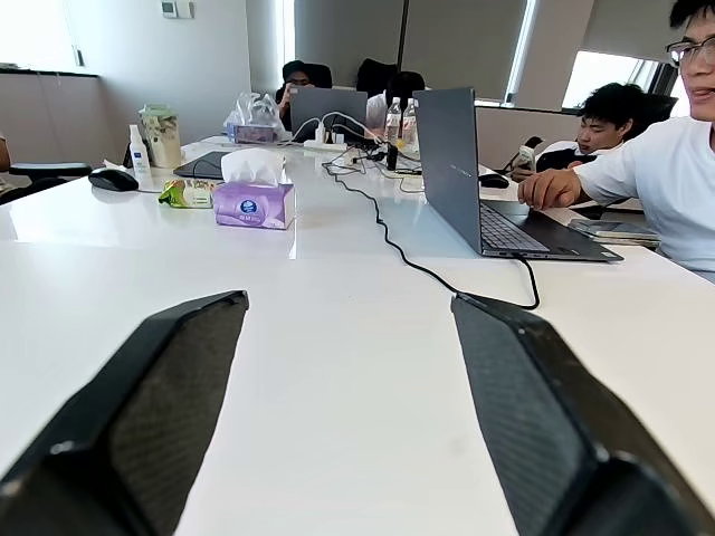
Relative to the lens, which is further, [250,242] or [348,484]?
[250,242]

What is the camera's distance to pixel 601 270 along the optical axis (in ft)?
1.68

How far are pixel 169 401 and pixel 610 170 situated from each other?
1032 mm

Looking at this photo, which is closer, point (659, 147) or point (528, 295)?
point (528, 295)

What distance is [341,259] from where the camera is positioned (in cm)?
48.2

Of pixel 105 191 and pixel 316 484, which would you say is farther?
pixel 105 191

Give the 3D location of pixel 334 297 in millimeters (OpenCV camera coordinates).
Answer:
(-30, 13, 393)

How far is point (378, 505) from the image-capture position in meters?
0.20

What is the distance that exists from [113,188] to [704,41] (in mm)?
1155

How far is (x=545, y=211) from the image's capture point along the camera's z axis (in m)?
0.79

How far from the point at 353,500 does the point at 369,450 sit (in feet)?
0.11

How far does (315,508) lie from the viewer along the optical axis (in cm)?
19.5

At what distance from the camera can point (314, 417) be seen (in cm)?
24.9

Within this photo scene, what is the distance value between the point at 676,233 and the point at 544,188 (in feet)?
0.97

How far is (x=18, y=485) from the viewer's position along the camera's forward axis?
40mm

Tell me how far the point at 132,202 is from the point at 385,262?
501 millimetres

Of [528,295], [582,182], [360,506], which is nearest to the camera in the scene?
[360,506]

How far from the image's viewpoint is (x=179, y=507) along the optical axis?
0.216 ft

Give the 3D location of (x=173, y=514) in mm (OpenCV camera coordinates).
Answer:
(-35, 43, 64)

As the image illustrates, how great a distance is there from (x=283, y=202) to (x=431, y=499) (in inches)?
18.38

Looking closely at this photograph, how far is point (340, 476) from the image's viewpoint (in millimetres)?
212

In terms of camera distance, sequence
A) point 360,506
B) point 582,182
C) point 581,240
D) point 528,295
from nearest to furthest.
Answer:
point 360,506
point 528,295
point 581,240
point 582,182

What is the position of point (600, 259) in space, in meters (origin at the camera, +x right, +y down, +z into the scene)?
(0.381, -0.043, 0.537)
